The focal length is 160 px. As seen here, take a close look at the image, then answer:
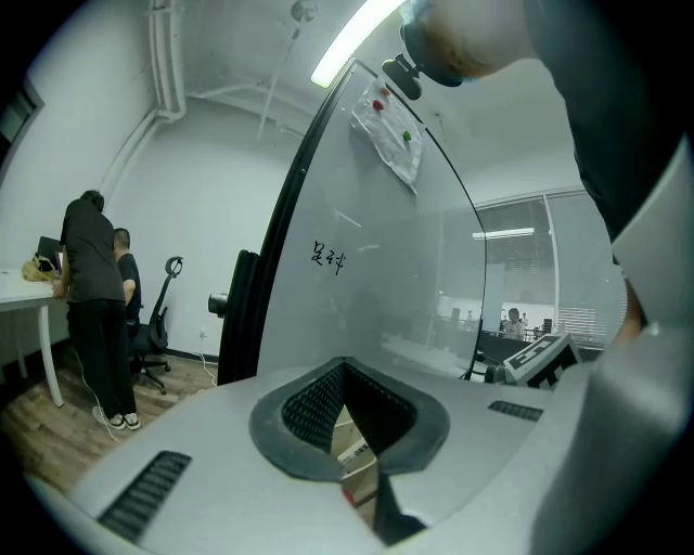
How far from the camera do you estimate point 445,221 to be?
1.394 feet

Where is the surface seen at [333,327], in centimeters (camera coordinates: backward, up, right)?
(-20.8, -6.6, -1.4)

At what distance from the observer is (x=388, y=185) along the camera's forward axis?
268 mm

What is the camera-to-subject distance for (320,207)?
19.2 cm

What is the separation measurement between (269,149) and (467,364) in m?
3.118

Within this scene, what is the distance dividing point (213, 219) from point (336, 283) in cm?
207.1

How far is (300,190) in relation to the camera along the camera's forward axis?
17.6 cm

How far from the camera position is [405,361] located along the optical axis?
0.318 meters

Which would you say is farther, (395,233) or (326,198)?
(395,233)

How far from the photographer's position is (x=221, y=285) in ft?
5.174

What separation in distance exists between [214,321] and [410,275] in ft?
6.718

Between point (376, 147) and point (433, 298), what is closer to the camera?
point (376, 147)

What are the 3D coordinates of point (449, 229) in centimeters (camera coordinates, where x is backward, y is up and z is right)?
(-44.6, 15.1, 32.6)

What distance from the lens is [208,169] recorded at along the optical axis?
141.0cm

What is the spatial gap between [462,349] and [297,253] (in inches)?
32.46

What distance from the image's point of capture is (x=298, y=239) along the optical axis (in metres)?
0.178
